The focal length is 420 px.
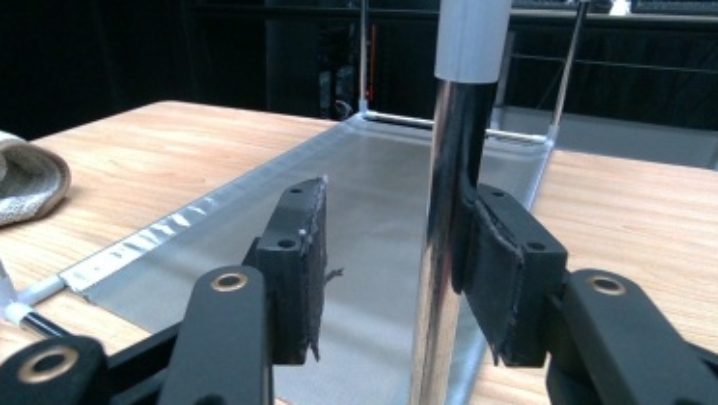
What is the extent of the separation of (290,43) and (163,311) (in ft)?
4.608

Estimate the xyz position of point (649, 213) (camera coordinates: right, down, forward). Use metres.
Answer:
(0.259, 0.009, 0.373)

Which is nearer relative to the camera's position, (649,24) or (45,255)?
(45,255)

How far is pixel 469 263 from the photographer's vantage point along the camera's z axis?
9.1 centimetres

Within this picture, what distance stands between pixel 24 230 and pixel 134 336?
0.190 m

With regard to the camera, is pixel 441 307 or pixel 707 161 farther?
pixel 707 161

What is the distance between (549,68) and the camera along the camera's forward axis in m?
1.654

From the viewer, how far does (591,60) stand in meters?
1.637

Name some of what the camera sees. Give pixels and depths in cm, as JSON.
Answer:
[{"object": "chrome post", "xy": [446, 209], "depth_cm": 8.8}, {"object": "sock", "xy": [4, 176], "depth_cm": 36.6}]

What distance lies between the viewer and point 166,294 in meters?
0.275

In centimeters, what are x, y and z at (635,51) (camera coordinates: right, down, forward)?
(104.7, -57.4, 157.4)

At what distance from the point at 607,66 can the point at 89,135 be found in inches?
69.17

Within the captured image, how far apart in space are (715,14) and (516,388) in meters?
1.244

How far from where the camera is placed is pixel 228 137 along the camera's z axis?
55.0cm

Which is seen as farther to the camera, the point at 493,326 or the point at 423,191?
the point at 423,191

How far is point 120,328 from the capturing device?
0.815 ft

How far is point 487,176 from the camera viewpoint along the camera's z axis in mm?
441

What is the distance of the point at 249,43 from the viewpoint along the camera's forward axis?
1453mm
